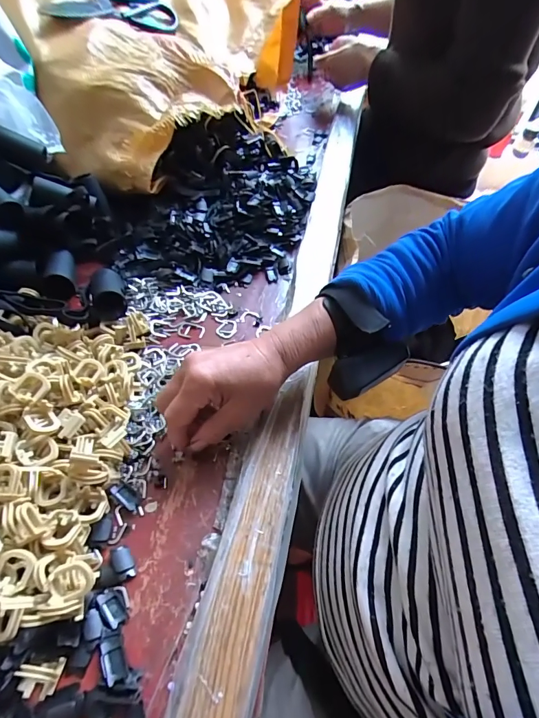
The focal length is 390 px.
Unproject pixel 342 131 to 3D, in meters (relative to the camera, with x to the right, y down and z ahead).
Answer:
(0.128, -0.391, 0.722)

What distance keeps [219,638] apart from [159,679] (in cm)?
4.4

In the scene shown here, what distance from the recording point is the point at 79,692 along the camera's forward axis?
0.221m

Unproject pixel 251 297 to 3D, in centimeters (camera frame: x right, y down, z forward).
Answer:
(-1.9, -6.7, 45.9)

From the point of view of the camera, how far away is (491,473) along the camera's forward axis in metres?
0.146

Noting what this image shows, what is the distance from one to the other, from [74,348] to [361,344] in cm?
25.7

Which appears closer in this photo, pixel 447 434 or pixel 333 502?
pixel 447 434

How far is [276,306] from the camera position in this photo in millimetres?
451

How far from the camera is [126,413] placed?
330 millimetres

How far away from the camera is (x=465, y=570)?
14.5cm

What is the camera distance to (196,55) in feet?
1.981

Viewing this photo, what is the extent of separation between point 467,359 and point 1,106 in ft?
1.769

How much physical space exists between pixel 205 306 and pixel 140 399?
0.134m

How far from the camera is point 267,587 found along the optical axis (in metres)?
0.250

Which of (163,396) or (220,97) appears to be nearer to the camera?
(163,396)

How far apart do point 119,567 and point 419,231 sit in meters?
0.348

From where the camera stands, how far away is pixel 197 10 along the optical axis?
25.20 inches

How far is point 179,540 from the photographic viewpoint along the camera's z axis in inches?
11.16

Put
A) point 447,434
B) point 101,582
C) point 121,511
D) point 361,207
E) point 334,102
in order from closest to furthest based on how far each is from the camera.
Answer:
1. point 447,434
2. point 101,582
3. point 121,511
4. point 361,207
5. point 334,102

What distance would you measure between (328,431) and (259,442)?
0.491ft

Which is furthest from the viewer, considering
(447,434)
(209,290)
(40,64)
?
(40,64)

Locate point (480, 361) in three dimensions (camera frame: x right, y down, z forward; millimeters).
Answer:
(98, 2, 178)
